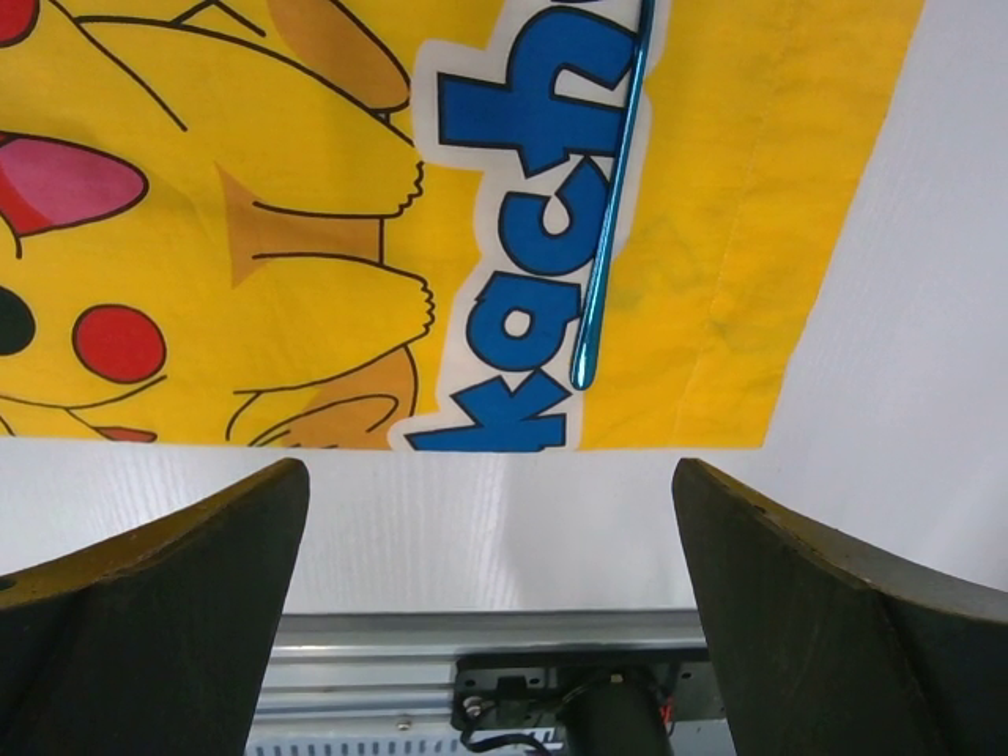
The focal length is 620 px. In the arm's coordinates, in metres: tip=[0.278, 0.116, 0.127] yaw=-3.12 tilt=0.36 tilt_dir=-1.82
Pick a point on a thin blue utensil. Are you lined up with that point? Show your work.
Thin blue utensil: pixel (589, 334)
Where the gripper would land: (464, 294)
Gap right in the picture ≈ 0.054 m
Gap up in the picture ≈ -0.020 m
Picture right, in the arm's axes = (cos(yaw), sin(yaw)) = (cos(-3.12), sin(-3.12)) = (-1.000, -0.022)
Picture up, in the arm's axes = (-sin(yaw), cos(yaw)) = (0.022, -1.000)
Move = gap right × picture right + gap up × picture up = 0.054 × (-1.000, -0.022) + (-0.020) × (0.022, -1.000) = (-0.054, 0.019) m
Goal = tip + move = (0.278, 0.116) + (-0.054, 0.019) = (0.224, 0.135) m
Length of the move = √((-0.054)² + 0.019²) = 0.057 m
Lined up (within 0.02 m)? 0.057 ≥ 0.02, so no
